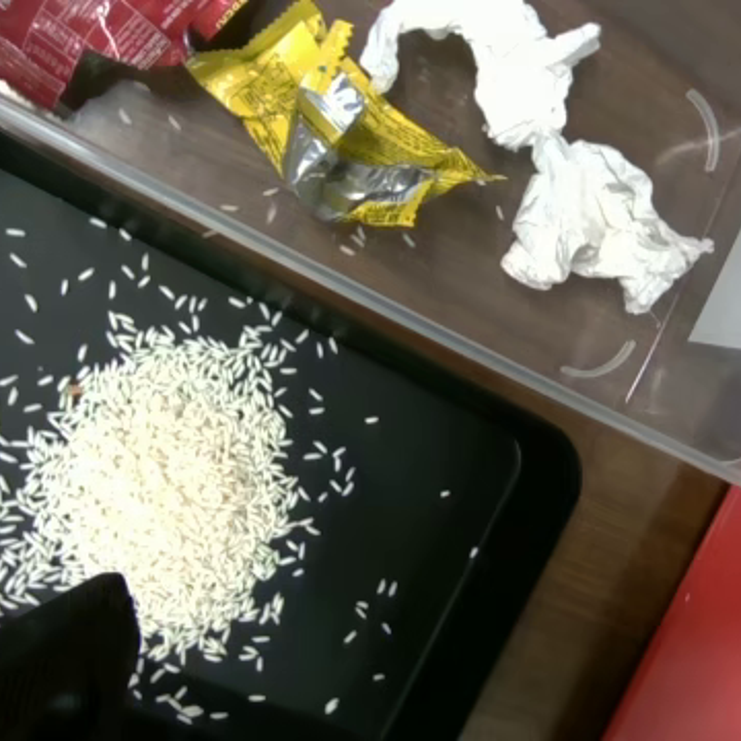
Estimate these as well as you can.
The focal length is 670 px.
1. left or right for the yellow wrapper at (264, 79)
left
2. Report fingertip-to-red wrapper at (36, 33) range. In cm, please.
22.9
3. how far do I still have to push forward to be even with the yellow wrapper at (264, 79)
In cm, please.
19.8
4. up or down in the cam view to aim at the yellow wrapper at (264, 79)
up
